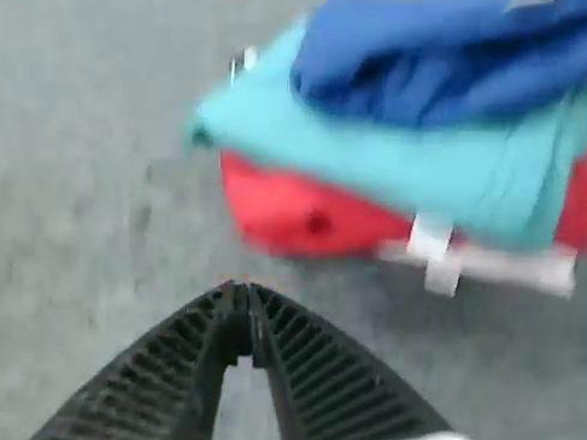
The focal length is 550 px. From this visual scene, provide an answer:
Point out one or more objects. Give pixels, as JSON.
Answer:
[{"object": "white strip", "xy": [481, 268]}]

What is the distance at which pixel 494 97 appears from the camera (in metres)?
0.201

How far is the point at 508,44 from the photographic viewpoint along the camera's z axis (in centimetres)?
20.1

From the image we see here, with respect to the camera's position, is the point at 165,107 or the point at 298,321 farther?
the point at 165,107

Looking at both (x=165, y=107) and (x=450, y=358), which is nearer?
(x=450, y=358)

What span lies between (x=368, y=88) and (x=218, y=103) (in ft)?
0.208

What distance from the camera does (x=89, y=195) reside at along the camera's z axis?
0.940 feet

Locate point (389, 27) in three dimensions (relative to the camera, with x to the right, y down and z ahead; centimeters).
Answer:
(3.6, -7.1, 20.2)

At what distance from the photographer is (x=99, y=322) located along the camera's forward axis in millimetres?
257

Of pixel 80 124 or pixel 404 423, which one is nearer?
pixel 404 423

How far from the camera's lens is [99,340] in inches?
9.96

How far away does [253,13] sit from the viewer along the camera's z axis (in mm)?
356

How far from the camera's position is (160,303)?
0.862 feet

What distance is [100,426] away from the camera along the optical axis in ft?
0.279

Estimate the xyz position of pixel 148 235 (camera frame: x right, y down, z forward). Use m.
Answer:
(-0.074, 0.008, 0.278)

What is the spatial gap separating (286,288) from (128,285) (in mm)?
77

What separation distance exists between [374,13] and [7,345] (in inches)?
8.49

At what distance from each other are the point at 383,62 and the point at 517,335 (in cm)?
14.7
